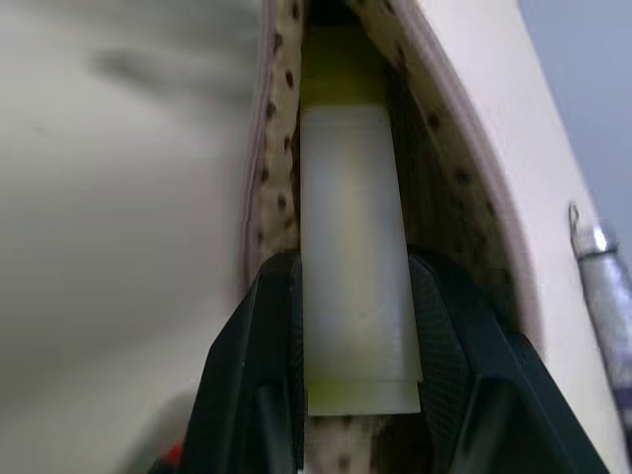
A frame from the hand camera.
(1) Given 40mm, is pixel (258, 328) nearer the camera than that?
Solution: No.
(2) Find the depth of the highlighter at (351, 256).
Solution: About 91mm from the camera.
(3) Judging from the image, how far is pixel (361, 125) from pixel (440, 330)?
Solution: Somewhere around 58mm.
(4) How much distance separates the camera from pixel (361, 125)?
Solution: About 103mm from the camera.
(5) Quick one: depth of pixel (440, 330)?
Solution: I'd say 69mm.
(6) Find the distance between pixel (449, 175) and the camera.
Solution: Estimated at 90mm.
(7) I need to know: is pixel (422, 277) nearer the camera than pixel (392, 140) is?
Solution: Yes.
